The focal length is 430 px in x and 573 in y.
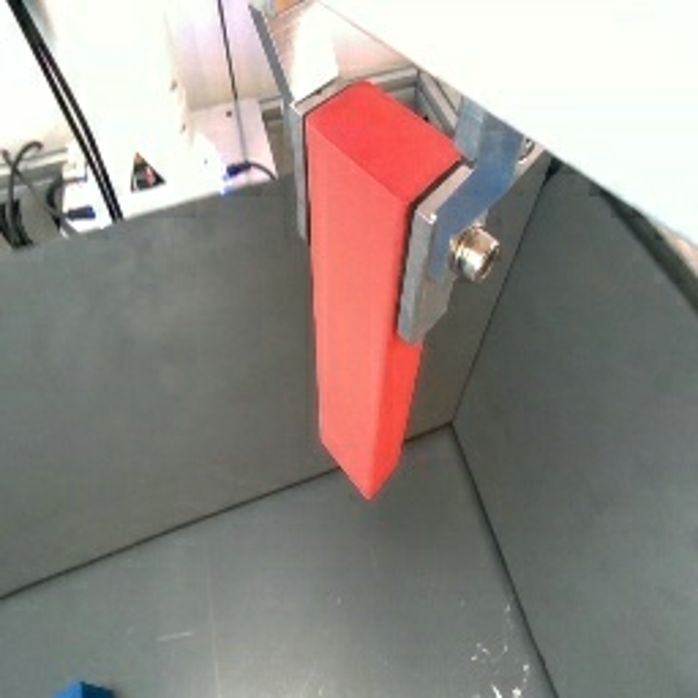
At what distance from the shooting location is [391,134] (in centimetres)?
12.4

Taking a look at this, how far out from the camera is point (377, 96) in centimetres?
13.1

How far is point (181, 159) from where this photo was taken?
0.46m

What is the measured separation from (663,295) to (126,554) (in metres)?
0.47

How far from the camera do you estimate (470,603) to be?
1.180ft

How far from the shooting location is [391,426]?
19.6 centimetres

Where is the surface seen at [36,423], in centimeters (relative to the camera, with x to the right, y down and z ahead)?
(-25.0, 4.4, 34.7)

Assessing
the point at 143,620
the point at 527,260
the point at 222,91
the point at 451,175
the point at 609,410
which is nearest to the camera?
the point at 451,175

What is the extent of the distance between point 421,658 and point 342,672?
6.4 cm

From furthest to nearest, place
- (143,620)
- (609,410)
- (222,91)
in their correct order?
(222,91) > (143,620) > (609,410)

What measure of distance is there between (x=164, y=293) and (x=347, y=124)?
0.27 meters

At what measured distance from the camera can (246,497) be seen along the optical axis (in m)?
0.40

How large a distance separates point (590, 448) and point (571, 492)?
3.0cm

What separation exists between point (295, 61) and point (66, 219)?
1.772ft

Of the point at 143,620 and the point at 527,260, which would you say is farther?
the point at 527,260

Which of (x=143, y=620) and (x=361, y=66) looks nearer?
(x=143, y=620)

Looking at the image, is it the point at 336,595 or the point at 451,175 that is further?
the point at 336,595

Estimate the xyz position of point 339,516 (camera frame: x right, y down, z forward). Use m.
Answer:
(-0.001, 0.114, 0.396)

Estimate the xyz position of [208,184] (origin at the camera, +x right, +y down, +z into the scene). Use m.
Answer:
(-0.155, -0.148, 0.498)

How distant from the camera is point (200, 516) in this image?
0.39 meters

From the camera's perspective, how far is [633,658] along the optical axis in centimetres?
29.3

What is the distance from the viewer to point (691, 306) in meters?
0.31

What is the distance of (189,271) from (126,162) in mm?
148
